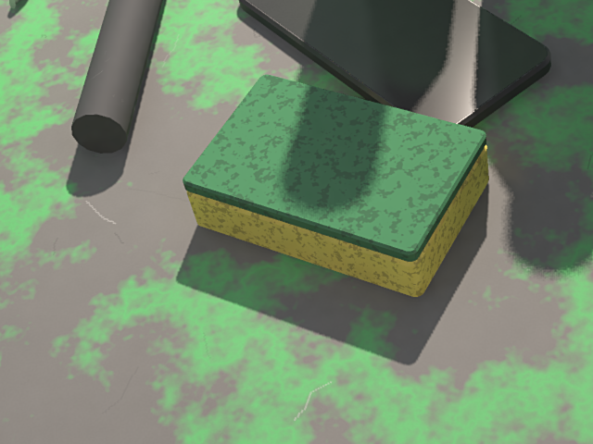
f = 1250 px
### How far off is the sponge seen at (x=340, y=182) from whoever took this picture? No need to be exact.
About 49 cm from the camera.

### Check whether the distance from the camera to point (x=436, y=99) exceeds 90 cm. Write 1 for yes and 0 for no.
0

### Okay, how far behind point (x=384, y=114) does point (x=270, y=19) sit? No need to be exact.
Looks like 8 cm.

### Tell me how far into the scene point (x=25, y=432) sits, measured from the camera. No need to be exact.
About 47 cm from the camera.

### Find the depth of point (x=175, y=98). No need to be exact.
58 cm from the camera.

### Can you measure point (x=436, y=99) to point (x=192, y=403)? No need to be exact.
Roughly 17 cm in a straight line.

